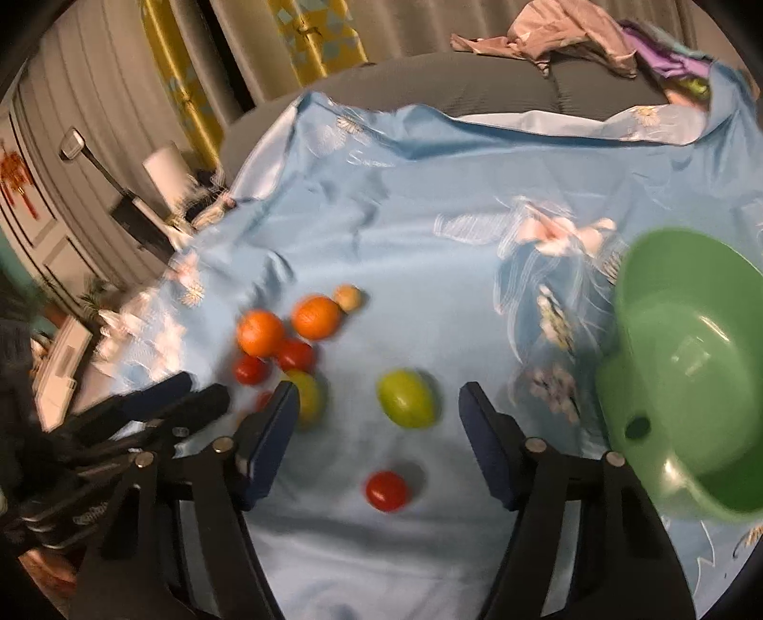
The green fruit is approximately 0.034 m in width.
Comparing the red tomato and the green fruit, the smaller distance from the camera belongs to the red tomato.
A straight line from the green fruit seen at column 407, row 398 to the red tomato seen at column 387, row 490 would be 0.057 m long.
